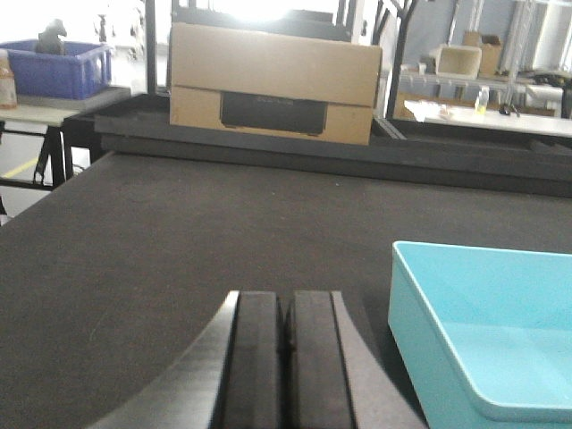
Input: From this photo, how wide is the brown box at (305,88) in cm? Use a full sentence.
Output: The physical width of the brown box at (305,88) comes out to 21.7 cm.
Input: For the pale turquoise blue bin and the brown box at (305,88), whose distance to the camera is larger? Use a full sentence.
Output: When the pale turquoise blue bin and the brown box at (305,88) are compared by camera distance, the farther is the brown box.
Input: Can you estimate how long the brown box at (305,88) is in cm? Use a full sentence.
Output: The longest measurement of the brown box at (305,88) is around 45.9 cm.
